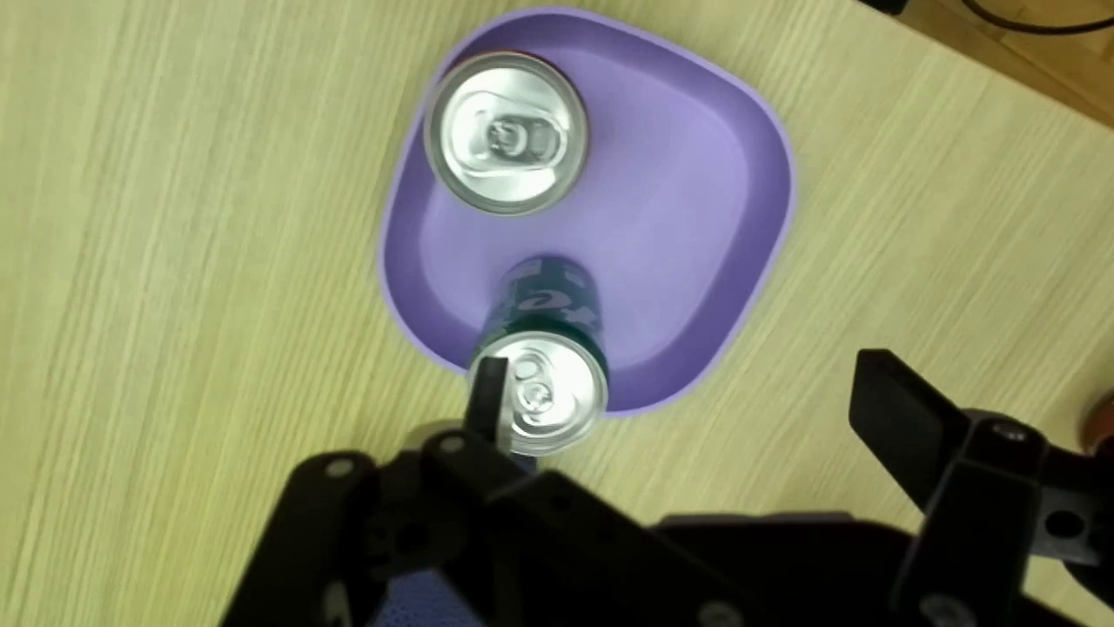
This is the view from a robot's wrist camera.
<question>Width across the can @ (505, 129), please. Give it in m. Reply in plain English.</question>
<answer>The can @ (505, 129) is roughly 0.055 meters across.</answer>
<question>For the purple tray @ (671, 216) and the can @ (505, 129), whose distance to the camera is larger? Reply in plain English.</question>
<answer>Ranking the purple tray @ (671, 216) and the can @ (505, 129) by depth, the farther comes out as the purple tray.</answer>
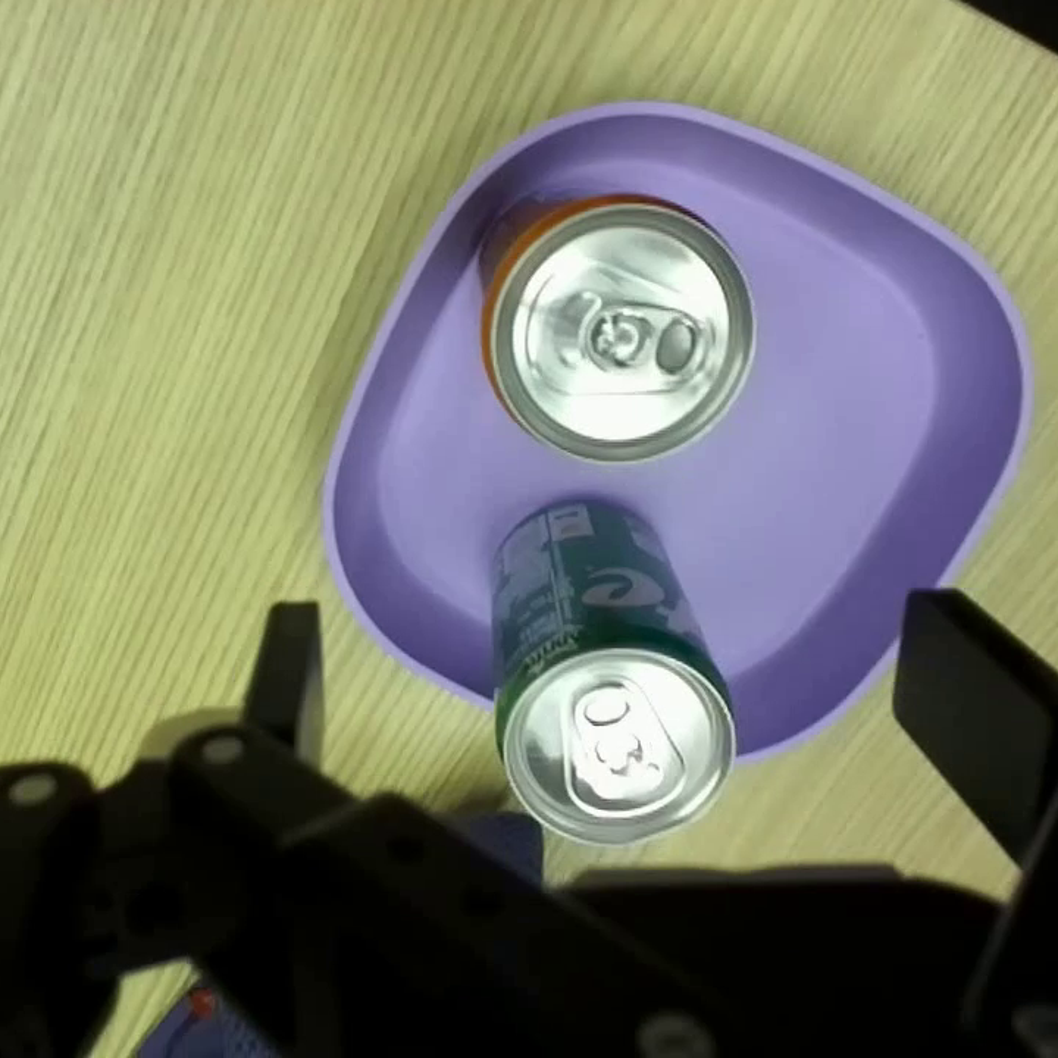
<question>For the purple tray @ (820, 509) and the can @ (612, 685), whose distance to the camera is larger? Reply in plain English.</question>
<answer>Ranking the purple tray @ (820, 509) and the can @ (612, 685) by depth, the farther comes out as the purple tray.</answer>
